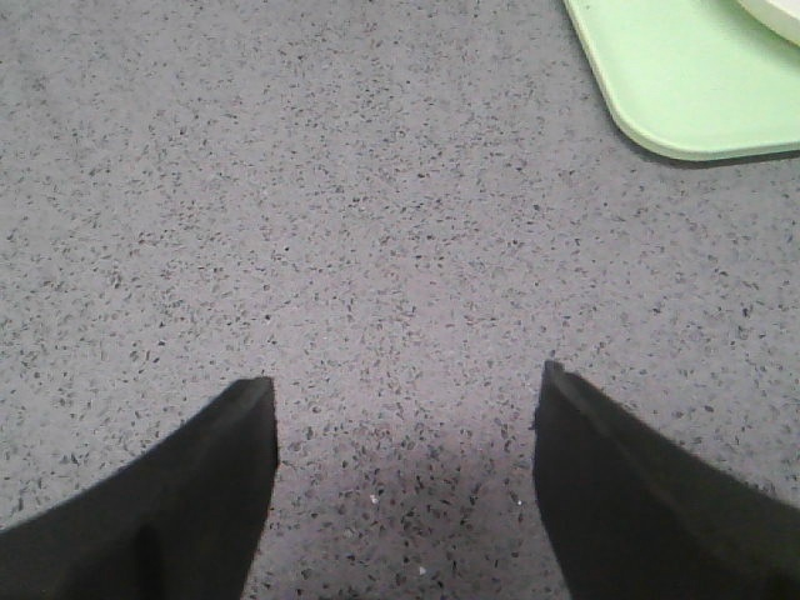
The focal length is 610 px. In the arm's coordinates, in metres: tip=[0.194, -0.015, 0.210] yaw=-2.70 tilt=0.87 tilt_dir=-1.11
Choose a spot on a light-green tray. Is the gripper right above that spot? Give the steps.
Light-green tray: at (698, 81)
Spot straight below the gripper: (393, 525)
Error right in the picture ≈ 0.144 m
Error up in the picture ≈ 0.205 m
Picture right, in the arm's axes = (cos(yaw), sin(yaw)) = (cos(-2.70), sin(-2.70)) = (-0.904, -0.427)
Picture up, in the arm's axes = (-sin(yaw), cos(yaw)) = (0.427, -0.904)
Move = error right × picture right + error up × picture up = 0.144 × (-0.904, -0.427) + 0.205 × (0.427, -0.904) = (-0.043, -0.247) m
Target = tip + move = (0.194, -0.015) + (-0.043, -0.247) = (0.151, -0.262) m
Distance to move = √((-0.043)² + (-0.247)²) = 0.251 m
Lined up (within 0.02 m)? 0.251 ≥ 0.02, so no
